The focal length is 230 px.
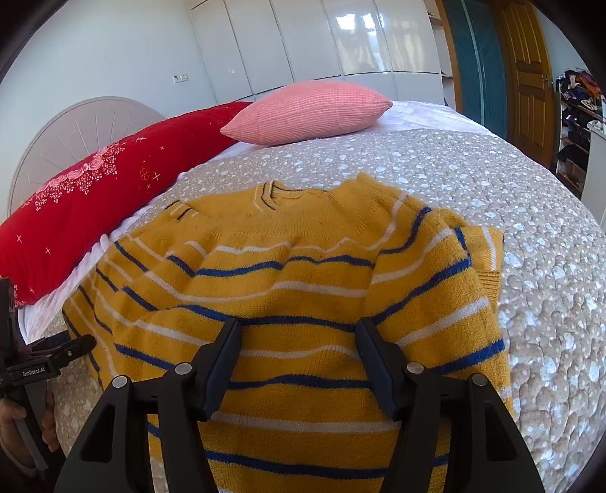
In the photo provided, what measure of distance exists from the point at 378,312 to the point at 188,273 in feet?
0.413

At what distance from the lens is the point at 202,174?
0.484 m

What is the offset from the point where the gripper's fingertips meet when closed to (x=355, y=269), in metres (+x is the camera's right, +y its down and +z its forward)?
(0.033, -0.031, 0.010)

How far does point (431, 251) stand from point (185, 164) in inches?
27.88

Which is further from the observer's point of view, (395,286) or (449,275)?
(395,286)

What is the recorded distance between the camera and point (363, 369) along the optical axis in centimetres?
9.5

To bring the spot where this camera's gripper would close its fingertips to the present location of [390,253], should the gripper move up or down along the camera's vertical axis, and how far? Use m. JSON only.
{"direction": "up", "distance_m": 0.041}

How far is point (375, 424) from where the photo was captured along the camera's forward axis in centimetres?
7.3

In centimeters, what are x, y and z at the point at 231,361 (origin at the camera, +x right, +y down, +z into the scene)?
(-2.9, 4.3, 9.2)

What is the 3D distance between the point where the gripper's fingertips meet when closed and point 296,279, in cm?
2.7

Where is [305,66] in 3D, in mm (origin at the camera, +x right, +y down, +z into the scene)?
(55, -1672, 1488)

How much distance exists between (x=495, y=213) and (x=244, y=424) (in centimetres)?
27.7

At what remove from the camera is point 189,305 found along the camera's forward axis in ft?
0.425

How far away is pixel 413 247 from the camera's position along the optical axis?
12.7 centimetres

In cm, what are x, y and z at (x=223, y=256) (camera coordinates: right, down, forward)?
(-5.2, -0.3, 15.5)

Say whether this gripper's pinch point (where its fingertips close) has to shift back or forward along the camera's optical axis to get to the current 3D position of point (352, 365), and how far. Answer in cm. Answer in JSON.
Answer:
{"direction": "back", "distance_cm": 3.2}

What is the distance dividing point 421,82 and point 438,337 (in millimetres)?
2164

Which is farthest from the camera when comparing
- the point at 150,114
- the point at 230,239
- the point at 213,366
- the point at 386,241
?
the point at 150,114

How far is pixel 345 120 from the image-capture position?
0.450 metres

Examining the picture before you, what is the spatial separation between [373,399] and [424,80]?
2.206 meters

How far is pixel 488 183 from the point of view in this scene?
0.216 m

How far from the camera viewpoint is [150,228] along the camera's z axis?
246 mm

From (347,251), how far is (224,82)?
8.168 feet

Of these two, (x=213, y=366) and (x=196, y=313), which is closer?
(x=213, y=366)

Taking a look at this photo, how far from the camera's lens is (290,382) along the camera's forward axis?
0.301 feet

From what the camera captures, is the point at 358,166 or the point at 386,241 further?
the point at 358,166

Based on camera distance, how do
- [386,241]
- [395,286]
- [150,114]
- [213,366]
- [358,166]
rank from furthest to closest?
1. [150,114]
2. [358,166]
3. [386,241]
4. [395,286]
5. [213,366]
